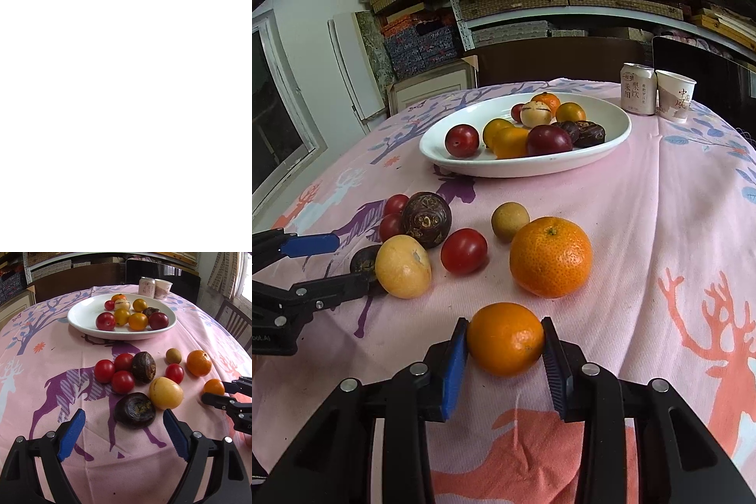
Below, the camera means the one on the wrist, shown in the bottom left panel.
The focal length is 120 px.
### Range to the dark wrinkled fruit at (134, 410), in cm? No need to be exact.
12 cm

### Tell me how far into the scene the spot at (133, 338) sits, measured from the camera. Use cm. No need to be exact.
19 cm

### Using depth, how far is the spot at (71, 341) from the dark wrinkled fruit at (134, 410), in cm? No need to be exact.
18 cm

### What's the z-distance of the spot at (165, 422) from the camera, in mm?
109 mm

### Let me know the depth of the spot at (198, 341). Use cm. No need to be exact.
25 cm

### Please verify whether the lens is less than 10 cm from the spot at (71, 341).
no

